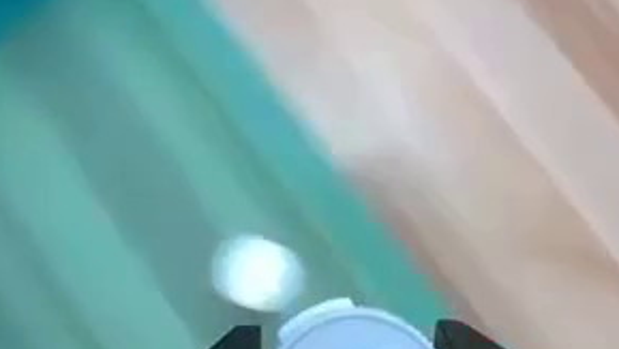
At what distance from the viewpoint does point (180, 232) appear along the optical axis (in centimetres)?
31.0

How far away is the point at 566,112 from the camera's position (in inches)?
13.01

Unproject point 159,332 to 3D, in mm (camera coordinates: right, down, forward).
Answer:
(-67, 70, 299)

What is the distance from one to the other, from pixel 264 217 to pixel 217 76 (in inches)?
2.80

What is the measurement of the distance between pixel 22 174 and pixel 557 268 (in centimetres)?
24.8

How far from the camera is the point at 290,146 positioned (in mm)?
322

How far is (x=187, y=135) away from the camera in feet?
1.05

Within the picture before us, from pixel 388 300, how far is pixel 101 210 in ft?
0.45

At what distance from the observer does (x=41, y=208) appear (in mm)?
310

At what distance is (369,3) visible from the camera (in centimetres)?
33.9

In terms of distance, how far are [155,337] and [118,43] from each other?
13.9 cm

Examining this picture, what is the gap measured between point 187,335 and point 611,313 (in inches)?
7.41

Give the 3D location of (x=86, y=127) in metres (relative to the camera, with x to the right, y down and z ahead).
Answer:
(-0.104, -0.022, 0.320)

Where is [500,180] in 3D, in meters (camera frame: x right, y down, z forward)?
(0.086, 0.003, 0.322)

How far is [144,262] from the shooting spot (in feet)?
1.00

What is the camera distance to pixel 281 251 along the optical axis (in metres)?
0.31

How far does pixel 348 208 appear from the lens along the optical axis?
31.6 centimetres

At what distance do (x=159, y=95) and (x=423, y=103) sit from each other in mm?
123
